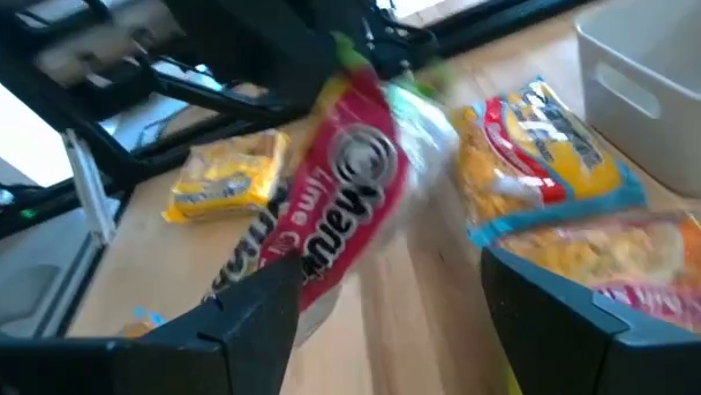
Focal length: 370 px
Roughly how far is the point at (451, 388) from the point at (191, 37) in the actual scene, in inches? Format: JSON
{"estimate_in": 8.8}
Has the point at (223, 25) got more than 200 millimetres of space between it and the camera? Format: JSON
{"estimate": false}
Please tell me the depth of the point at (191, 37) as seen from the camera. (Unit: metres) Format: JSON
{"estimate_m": 0.133}
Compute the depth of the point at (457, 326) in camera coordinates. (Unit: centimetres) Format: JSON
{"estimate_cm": 24.2}
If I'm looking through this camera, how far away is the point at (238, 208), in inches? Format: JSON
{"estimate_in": 15.5}
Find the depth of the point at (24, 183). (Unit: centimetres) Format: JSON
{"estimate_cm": 63.9}
